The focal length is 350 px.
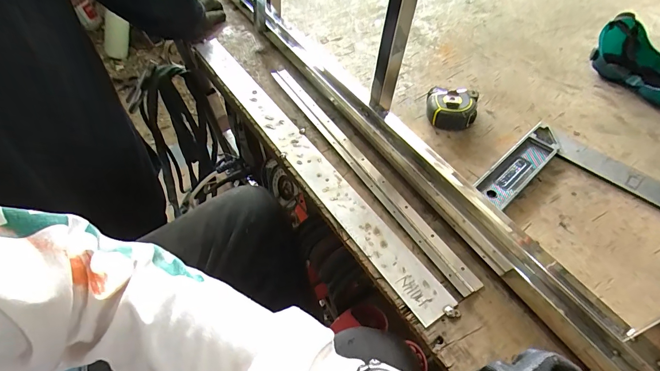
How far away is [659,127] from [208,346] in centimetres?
65.9

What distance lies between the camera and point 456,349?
1.107 feet

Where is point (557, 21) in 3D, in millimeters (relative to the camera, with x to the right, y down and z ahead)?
(479, -345, 734)

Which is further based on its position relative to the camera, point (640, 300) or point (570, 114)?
point (570, 114)

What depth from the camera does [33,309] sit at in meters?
0.198

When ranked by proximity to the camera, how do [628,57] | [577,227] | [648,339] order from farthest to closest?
[628,57] > [577,227] > [648,339]

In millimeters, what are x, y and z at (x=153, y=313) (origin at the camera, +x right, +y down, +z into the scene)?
(-117, 85, 230)

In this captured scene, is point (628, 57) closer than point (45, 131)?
No

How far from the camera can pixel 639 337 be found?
0.949 feet

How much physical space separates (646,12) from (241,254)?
0.976 meters

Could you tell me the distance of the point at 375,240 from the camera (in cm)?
41.7

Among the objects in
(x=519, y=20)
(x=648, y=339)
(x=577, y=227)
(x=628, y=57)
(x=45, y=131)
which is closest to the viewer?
(x=648, y=339)

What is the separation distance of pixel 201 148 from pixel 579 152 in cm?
113.2

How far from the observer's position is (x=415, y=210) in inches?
17.36

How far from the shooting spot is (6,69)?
1.460ft

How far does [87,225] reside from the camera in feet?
0.817

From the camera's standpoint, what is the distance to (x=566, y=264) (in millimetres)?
388

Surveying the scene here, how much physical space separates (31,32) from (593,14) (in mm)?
1021

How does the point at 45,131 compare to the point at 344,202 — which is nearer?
the point at 344,202

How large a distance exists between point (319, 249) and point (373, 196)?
0.530 feet

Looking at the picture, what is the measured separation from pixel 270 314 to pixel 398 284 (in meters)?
0.164

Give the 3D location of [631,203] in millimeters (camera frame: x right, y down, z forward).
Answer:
(375, 22, 432)

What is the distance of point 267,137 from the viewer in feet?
1.794
